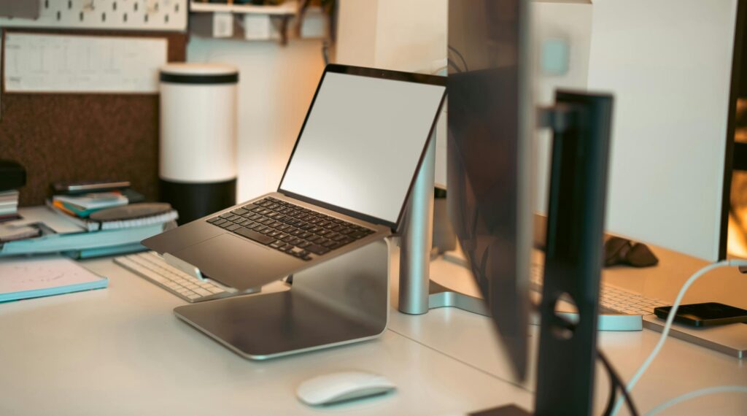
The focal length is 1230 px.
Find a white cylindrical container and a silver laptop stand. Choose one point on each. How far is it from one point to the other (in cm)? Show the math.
White cylindrical container: at (198, 138), depth ≈ 201.8 cm
Silver laptop stand: at (338, 293), depth ≈ 152.4 cm
Difference in the image plane ≈ 32.7 cm
Depth difference = 201.8 − 152.4 = 49.4 cm
Straight-line distance = √(difference in the image plane² + depth difference²) = √(32.7² + 49.4²) = 59.2 cm
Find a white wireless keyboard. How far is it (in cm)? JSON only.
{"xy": [610, 297], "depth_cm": 161.4}
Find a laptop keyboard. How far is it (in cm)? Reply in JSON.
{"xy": [289, 228], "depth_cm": 148.4}
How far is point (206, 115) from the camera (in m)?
2.013
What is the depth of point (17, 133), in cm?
195.1
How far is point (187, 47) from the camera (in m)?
2.149
